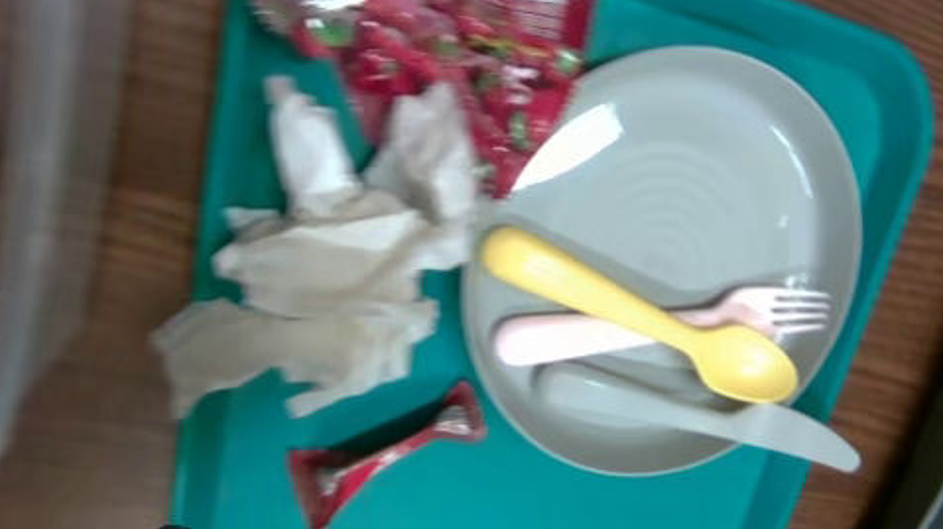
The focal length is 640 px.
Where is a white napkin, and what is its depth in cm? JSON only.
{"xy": [325, 262], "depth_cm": 21.2}
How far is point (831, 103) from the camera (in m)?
0.286
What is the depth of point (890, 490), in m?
0.378
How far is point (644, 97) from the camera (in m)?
0.255
